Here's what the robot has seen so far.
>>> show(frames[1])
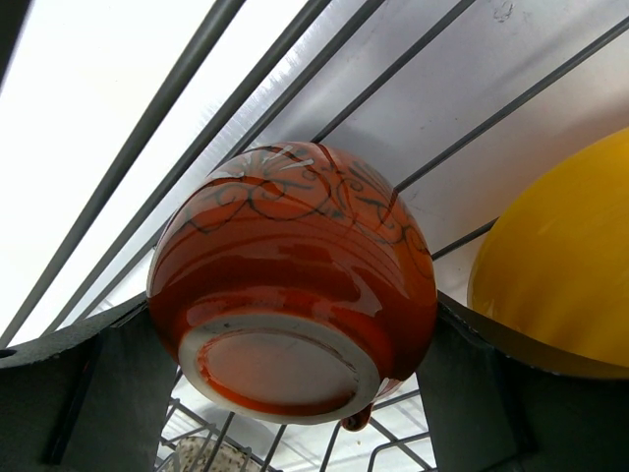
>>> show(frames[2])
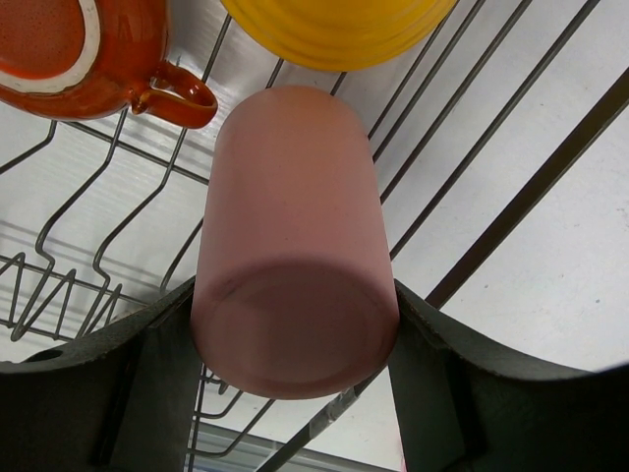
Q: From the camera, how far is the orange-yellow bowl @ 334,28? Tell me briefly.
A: Estimated at 15.9 cm.
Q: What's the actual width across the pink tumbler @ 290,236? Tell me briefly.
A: About 5.7 cm.
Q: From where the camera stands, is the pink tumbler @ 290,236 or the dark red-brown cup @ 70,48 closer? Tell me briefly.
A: the pink tumbler
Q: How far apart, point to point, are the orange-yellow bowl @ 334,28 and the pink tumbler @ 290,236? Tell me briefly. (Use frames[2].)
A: Straight line: 10.7 cm.
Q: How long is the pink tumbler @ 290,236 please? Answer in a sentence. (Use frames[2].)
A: It's about 12.1 cm long.
